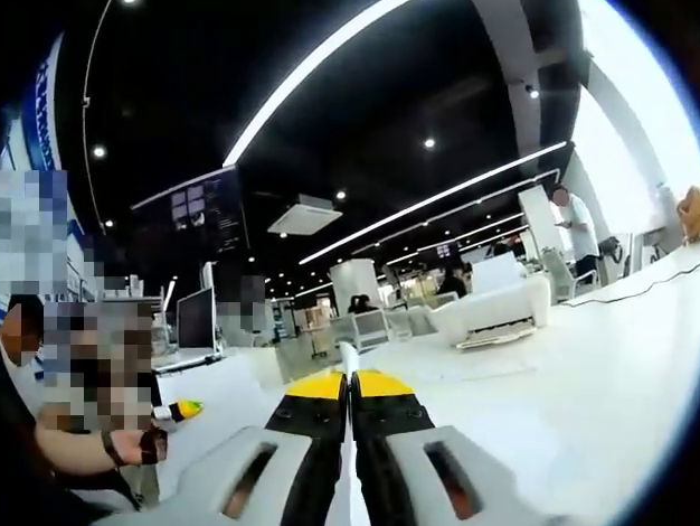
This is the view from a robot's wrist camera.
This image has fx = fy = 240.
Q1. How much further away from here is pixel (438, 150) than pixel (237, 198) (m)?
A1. 2.16

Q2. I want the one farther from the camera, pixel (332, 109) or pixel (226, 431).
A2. pixel (332, 109)

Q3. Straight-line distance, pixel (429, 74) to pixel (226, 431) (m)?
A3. 2.74

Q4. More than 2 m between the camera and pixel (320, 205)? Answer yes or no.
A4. yes

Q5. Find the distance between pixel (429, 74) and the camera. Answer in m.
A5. 1.68

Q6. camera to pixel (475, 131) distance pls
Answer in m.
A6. 2.55

